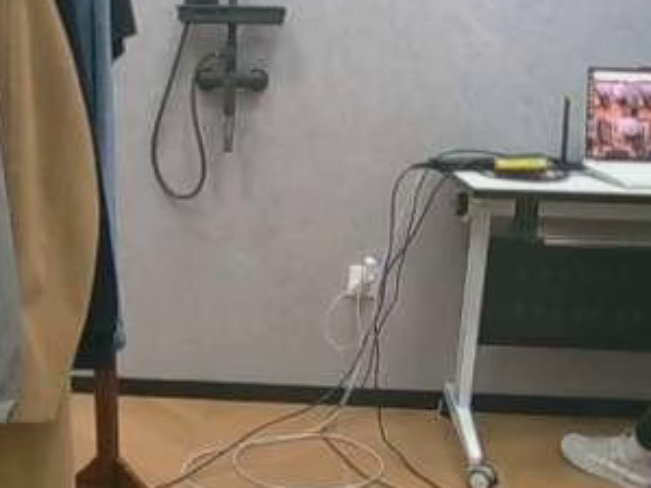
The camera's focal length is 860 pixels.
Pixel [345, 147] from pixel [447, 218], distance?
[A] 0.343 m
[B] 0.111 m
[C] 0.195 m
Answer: [A] 0.343 m
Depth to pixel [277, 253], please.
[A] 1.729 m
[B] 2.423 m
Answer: [B] 2.423 m
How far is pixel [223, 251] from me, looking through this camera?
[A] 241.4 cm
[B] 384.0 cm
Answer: [A] 241.4 cm
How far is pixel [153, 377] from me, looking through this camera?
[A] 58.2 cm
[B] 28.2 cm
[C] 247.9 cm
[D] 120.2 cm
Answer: [C] 247.9 cm
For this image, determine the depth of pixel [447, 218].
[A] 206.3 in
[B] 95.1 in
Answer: [B] 95.1 in
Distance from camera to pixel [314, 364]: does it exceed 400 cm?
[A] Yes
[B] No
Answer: [B] No
